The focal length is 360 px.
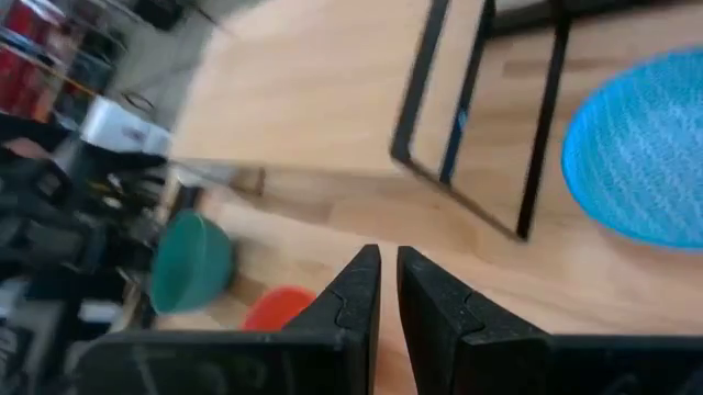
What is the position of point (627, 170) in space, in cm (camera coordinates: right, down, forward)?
(17.3, -1.9, 22.5)

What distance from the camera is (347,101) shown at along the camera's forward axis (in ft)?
0.82

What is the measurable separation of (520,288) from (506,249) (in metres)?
0.03

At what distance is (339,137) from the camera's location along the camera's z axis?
0.800 ft

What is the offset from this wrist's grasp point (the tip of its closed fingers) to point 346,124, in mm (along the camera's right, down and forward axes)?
(-17, -70, 134)

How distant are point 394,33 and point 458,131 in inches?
3.72

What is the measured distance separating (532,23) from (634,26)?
83mm

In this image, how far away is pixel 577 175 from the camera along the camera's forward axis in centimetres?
22.5

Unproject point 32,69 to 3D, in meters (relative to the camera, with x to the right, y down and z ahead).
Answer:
(-3.929, -1.588, 4.274)

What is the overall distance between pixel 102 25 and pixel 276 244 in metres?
6.03

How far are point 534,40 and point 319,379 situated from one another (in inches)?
15.47

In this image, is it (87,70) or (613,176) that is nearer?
(613,176)

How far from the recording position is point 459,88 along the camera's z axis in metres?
0.19

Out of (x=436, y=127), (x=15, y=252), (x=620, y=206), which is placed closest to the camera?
(x=436, y=127)

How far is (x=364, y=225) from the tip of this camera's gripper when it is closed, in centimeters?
29.6

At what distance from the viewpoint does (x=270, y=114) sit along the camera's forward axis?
316mm

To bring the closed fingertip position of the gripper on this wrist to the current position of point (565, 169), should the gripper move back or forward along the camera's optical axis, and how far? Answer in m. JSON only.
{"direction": "forward", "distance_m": 0.118}

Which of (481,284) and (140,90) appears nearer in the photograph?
(481,284)

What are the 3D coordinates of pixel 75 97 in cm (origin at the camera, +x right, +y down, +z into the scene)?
(-364.2, -134.0, 455.8)

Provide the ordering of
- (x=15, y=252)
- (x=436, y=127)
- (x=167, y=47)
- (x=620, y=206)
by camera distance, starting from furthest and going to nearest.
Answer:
(x=167, y=47), (x=15, y=252), (x=620, y=206), (x=436, y=127)

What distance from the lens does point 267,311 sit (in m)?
0.37

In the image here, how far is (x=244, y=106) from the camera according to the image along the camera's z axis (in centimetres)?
35.6

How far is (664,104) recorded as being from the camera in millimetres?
220

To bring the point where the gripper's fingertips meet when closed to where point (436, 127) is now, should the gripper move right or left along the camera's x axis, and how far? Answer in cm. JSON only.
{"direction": "right", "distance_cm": 3.3}

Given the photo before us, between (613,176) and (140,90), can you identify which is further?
(140,90)

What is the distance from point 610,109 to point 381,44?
0.16 metres

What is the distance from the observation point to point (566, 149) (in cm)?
23.1
